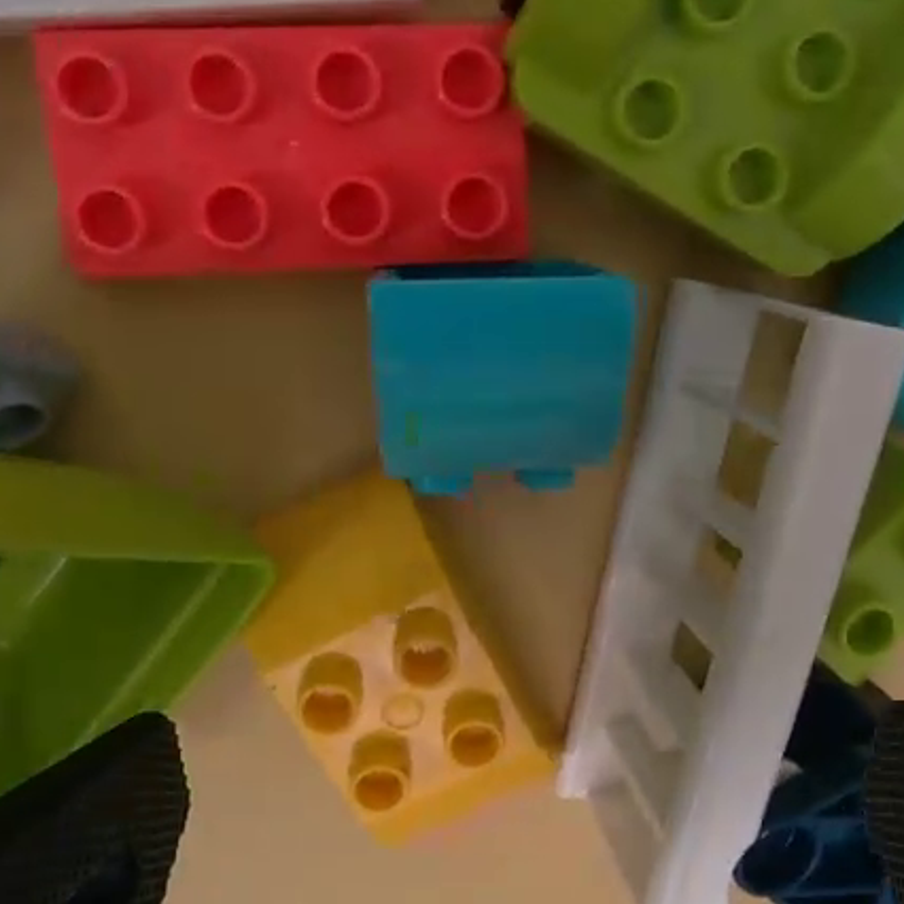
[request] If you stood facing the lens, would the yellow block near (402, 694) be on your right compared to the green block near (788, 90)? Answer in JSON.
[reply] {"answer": "yes"}
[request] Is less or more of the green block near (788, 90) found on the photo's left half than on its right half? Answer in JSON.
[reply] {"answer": "less"}
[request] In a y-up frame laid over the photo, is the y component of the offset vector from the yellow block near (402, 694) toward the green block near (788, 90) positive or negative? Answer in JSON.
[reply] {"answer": "positive"}
